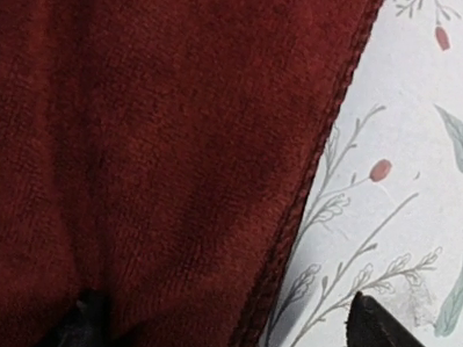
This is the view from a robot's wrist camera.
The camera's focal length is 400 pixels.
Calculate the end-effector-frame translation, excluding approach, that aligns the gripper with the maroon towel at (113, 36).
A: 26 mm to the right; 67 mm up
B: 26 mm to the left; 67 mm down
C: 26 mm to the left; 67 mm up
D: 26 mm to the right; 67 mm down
C
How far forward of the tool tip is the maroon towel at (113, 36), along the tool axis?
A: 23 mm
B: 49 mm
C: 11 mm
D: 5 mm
A
